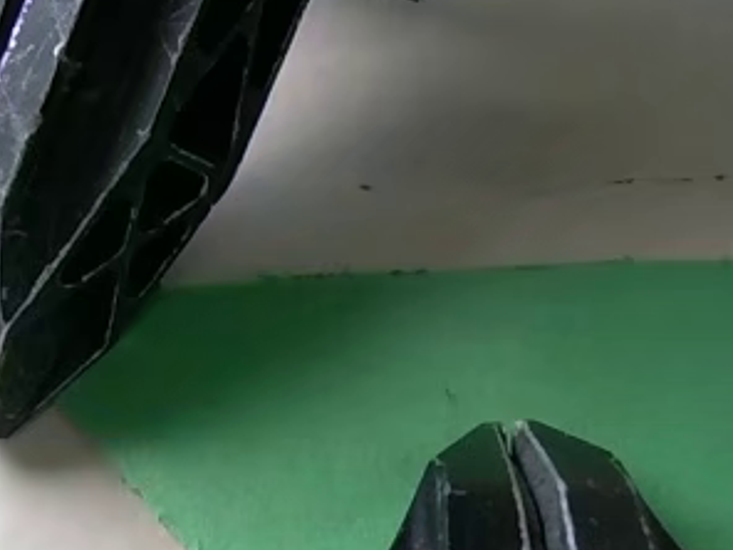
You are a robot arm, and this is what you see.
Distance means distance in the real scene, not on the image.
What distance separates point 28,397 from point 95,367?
Roughly 1.0 centimeters.
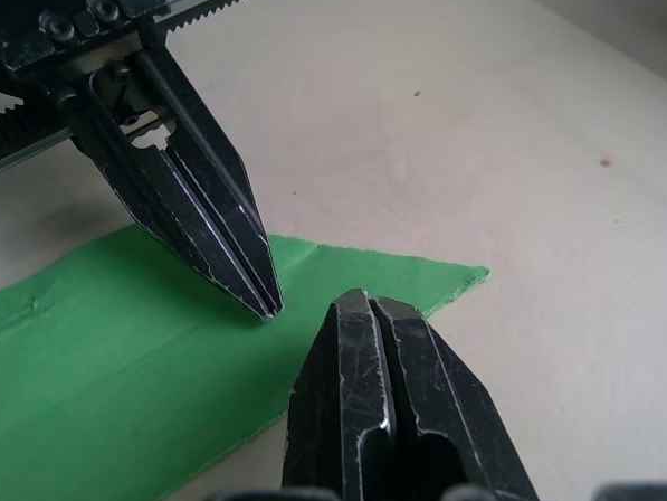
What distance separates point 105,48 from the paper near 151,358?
Roughly 7.8 centimeters.
